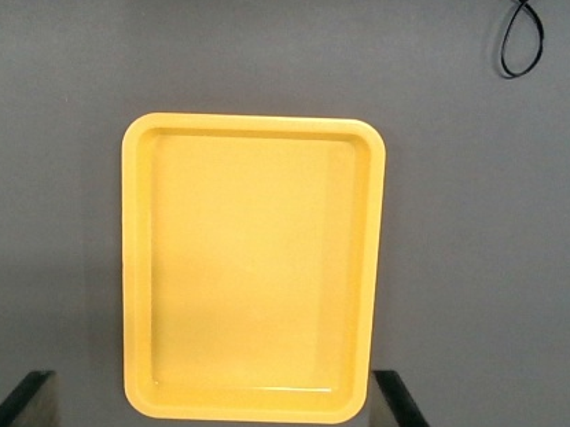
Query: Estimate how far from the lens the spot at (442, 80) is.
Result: 55.8 cm
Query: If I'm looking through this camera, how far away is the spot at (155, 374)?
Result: 59.7 cm
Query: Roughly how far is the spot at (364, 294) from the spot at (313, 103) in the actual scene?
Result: 20.7 cm
